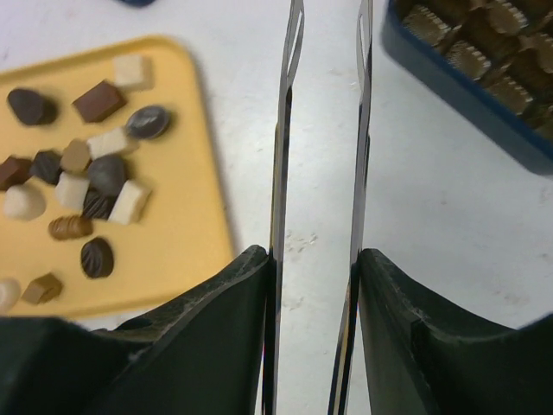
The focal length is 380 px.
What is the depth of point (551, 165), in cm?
27.8
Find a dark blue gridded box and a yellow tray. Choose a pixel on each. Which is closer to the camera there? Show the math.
Dark blue gridded box: at (523, 47), depth ≈ 24.6 cm
Yellow tray: at (171, 248), depth ≈ 32.4 cm
Comparison: 24.6 < 32.4
Closer to the camera: dark blue gridded box
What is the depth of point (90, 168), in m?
0.305
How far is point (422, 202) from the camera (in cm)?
30.8
